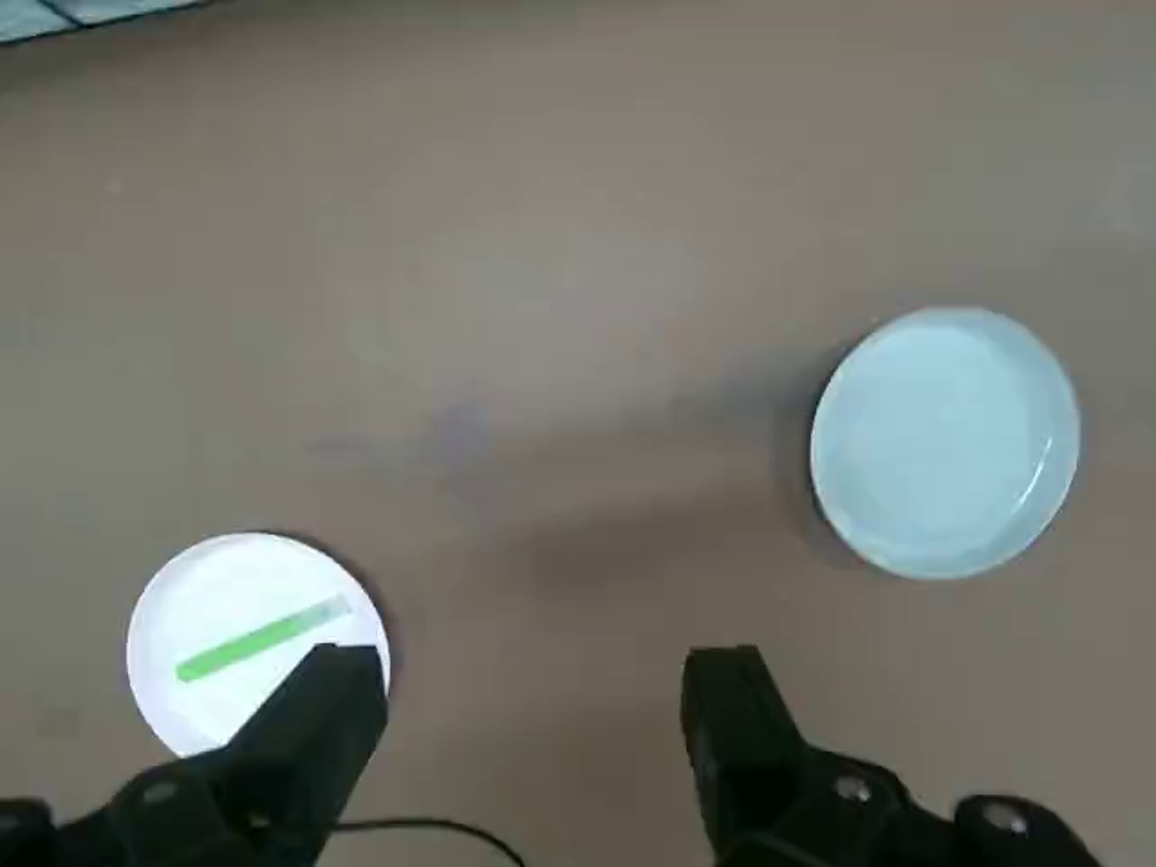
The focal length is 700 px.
**Question:** What's the blue plate's width?
**Answer:** 187 millimeters

**Question:** What is the distance between the camera and the green marker?
**Answer:** 497 millimeters

